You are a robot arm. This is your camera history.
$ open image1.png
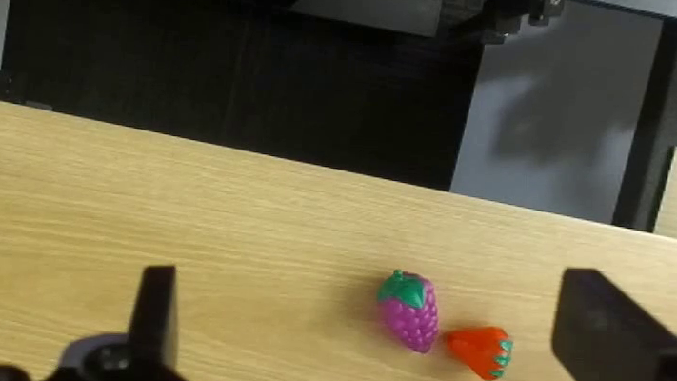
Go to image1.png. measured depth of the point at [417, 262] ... 61.8 cm
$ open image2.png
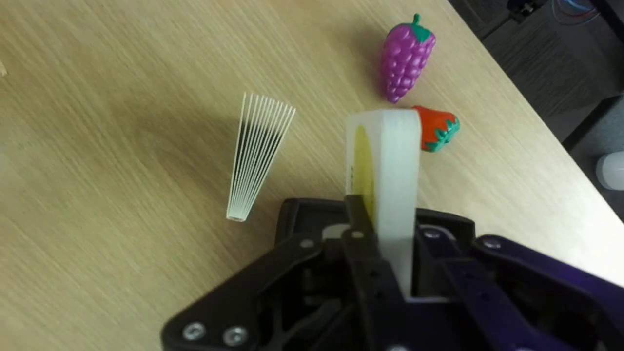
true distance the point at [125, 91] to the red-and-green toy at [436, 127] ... 29.1 cm
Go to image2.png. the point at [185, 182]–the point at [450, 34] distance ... 32.2 cm
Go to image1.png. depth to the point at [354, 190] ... 59.7 cm
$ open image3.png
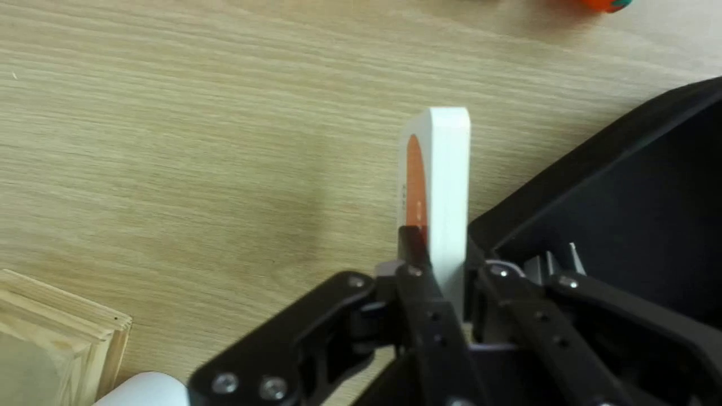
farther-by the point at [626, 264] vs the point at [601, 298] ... 16.7 cm
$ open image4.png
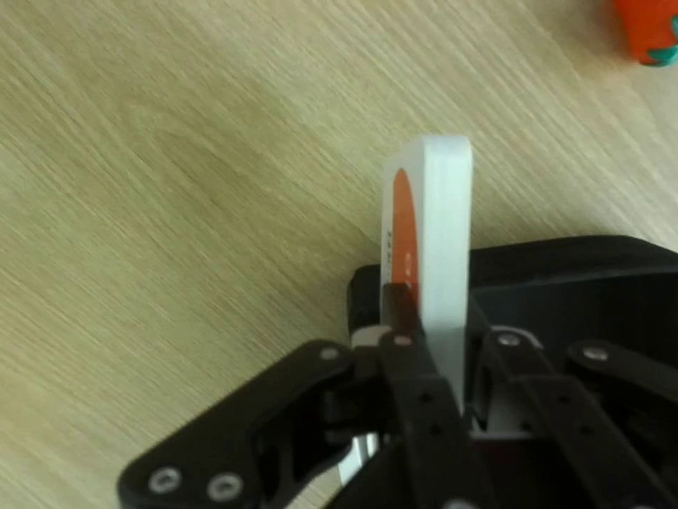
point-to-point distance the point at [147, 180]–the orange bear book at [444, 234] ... 21.8 cm
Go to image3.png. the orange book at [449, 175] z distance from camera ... 13.7 cm
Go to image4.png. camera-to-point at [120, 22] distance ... 28.1 cm
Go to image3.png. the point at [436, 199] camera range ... 13.8 cm
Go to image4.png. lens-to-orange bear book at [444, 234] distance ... 13.6 cm
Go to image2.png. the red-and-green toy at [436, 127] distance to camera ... 34.4 cm
